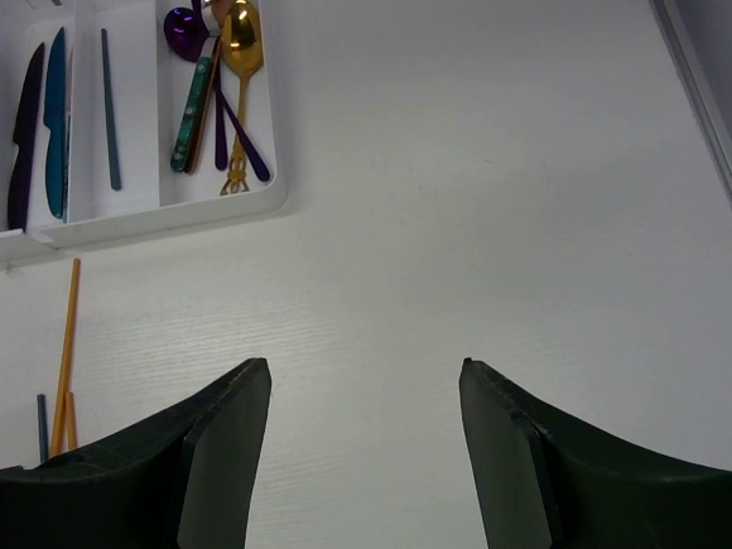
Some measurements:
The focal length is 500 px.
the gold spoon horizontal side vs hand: left
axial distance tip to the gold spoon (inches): 15.7
